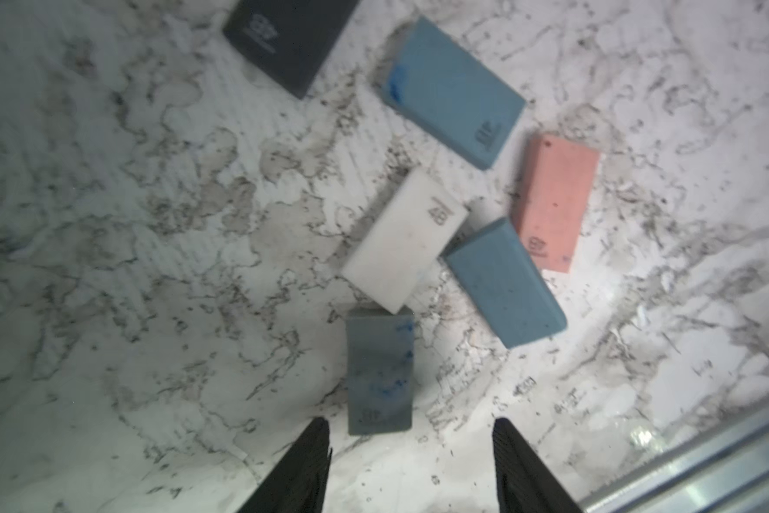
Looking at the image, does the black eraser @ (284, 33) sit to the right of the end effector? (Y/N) N
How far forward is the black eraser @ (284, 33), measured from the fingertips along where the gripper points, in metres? 0.044 m
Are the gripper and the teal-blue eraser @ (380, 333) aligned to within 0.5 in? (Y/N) N
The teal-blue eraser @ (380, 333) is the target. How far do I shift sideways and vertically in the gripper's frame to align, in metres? 0.009 m to the left; 0.021 m up
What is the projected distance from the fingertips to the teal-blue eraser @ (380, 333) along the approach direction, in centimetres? 2.1 cm
